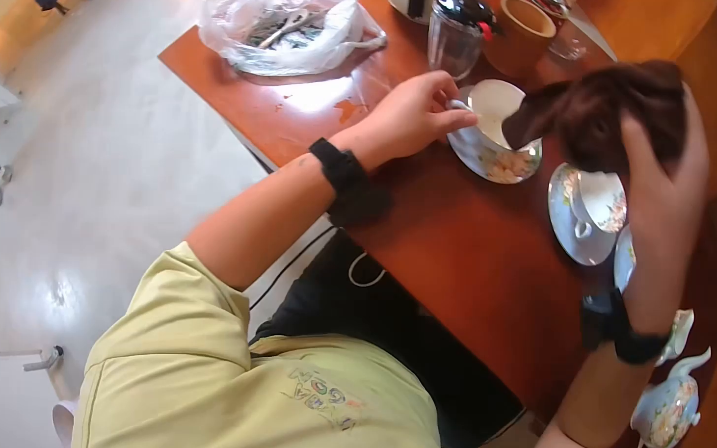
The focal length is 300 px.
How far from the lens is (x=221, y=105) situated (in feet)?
1.31

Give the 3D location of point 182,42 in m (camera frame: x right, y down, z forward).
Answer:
(-0.326, -0.355, 0.430)

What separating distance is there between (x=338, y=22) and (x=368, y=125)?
0.20 m

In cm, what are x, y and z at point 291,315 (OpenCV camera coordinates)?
(-11.0, 15.5, 48.2)

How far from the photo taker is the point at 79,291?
0.99 metres

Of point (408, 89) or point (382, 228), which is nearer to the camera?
point (408, 89)

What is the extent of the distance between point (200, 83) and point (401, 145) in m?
0.36

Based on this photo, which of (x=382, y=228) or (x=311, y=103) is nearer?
(x=382, y=228)

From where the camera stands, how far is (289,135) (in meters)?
0.38

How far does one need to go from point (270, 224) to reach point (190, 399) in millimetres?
189

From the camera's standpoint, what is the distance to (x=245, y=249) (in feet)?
0.99

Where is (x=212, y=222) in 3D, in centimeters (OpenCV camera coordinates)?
(-15.2, -0.1, 28.9)

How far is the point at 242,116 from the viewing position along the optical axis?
391mm

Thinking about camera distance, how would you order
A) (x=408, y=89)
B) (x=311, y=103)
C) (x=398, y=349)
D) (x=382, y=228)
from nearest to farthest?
(x=408, y=89), (x=382, y=228), (x=311, y=103), (x=398, y=349)

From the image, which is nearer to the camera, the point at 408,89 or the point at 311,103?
the point at 408,89

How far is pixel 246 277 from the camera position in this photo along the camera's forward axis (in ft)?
1.08

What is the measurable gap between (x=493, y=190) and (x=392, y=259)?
0.16m

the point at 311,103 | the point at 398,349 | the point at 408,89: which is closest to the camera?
the point at 408,89

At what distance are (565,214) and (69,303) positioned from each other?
186.5 cm

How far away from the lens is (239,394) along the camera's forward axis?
0.587ft

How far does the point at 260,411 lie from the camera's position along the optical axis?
17.6 cm

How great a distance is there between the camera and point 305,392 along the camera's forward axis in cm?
22.9

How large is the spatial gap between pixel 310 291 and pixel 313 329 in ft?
0.23
